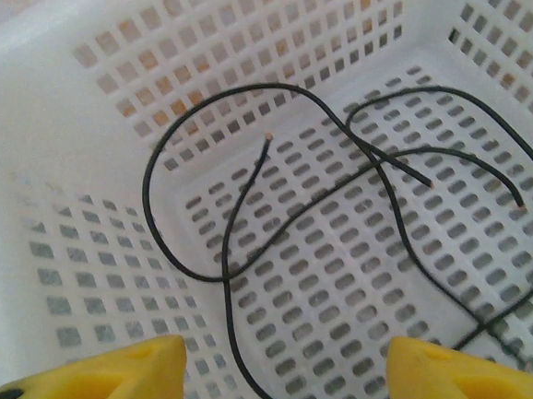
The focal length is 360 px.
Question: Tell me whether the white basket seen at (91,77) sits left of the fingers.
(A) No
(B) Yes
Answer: B

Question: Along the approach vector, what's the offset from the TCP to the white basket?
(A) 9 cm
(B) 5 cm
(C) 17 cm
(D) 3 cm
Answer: A

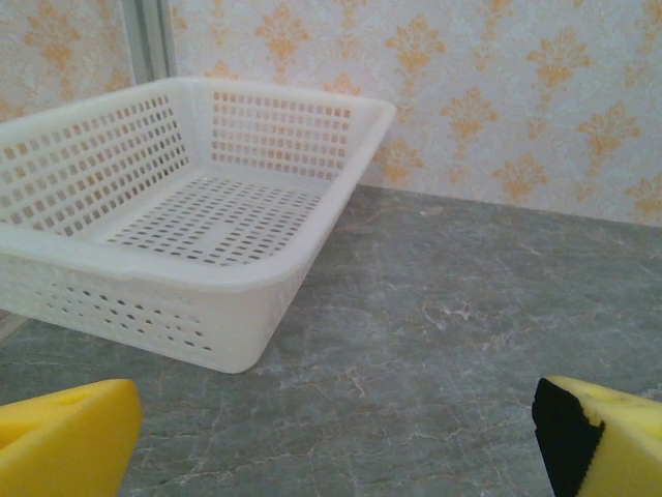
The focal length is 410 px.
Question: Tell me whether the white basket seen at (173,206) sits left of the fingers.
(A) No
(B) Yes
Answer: B

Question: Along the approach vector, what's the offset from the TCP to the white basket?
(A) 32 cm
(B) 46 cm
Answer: A

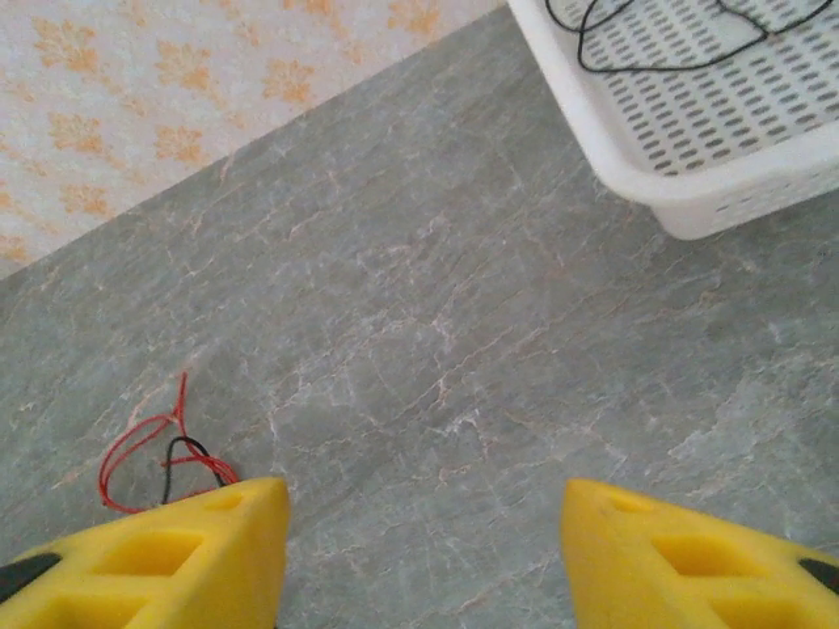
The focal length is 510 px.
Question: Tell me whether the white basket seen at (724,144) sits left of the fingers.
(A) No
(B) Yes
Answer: A

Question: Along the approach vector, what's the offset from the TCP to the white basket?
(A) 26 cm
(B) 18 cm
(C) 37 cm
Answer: A

